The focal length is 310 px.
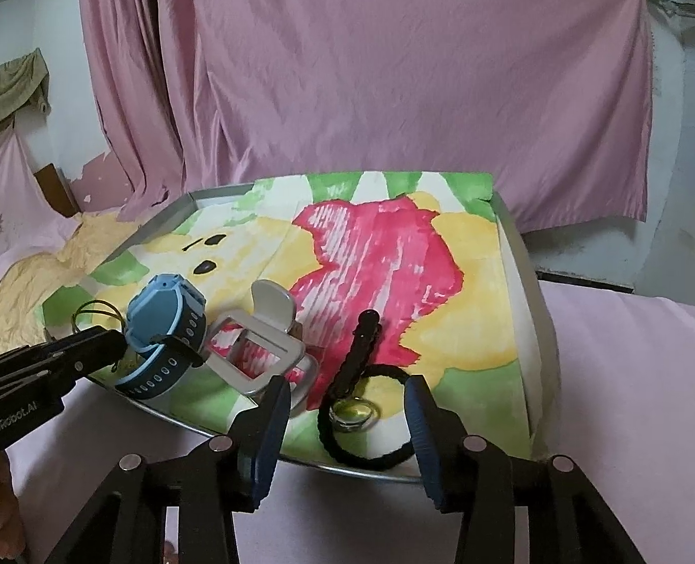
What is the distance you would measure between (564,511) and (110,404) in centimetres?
23.5

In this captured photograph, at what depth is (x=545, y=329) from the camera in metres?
0.131

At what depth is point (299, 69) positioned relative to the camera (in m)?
0.738

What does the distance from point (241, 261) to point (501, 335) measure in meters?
0.209

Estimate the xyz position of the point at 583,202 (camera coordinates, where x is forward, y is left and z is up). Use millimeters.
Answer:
(754, -738, 264)

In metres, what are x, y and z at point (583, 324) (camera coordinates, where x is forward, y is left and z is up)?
(0.167, -0.160, -0.026)

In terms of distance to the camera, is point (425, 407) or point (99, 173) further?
point (99, 173)

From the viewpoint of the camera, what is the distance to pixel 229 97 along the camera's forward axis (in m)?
0.775

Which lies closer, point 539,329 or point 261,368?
point 539,329

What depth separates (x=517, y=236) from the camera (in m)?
0.196

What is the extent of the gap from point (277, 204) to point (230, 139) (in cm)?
66.8

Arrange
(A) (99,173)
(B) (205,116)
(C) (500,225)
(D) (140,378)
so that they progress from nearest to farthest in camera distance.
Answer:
(D) (140,378), (C) (500,225), (B) (205,116), (A) (99,173)

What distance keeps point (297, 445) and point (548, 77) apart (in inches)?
38.77

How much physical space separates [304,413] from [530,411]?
108mm

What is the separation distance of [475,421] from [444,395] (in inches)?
0.84

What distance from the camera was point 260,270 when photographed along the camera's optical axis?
24.5 cm

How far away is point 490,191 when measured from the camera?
0.845 ft

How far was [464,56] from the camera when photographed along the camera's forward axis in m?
0.640

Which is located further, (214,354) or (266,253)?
(266,253)

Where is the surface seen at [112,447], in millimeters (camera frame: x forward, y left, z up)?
(127, 141, -96)

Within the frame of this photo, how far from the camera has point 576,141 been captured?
64.0 centimetres

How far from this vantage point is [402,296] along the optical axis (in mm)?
205

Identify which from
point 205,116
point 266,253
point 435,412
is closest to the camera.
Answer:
point 435,412
